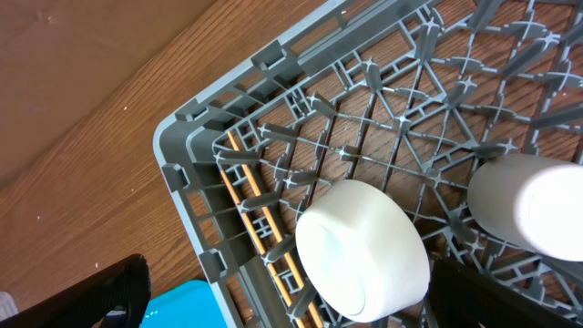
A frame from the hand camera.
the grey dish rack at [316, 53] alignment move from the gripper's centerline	right by 0.02 m, up by 0.05 m
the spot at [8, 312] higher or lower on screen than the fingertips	lower
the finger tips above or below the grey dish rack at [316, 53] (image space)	below
